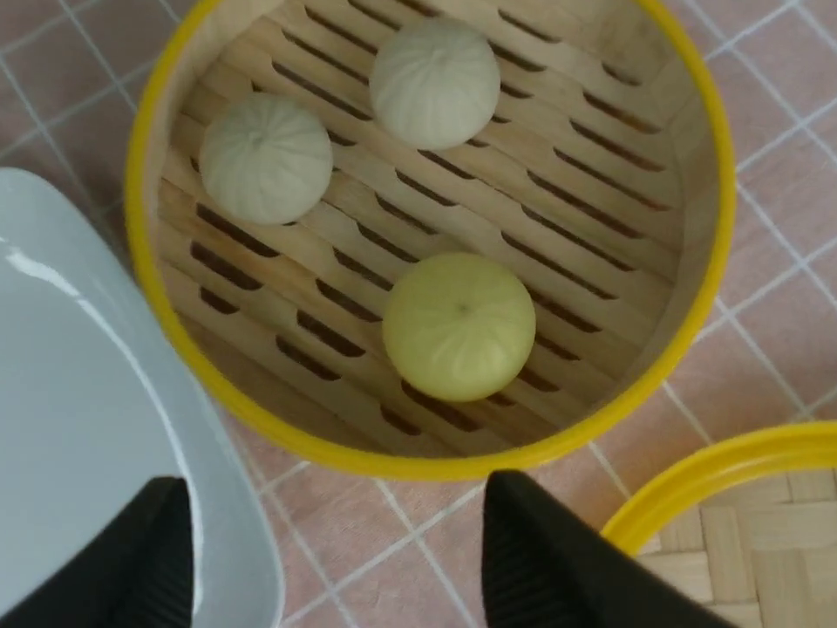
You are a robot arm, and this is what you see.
open gripper how much for the yellow bun near 459,325? Use a full sentence. -> A gripper closing on the yellow bun near 459,325 needs an opening of about 5.2 cm.
Need depth of the yellow bun near 459,325 from the camera. Use a full sentence. -> The camera is separated from the yellow bun near 459,325 by 26.6 cm.
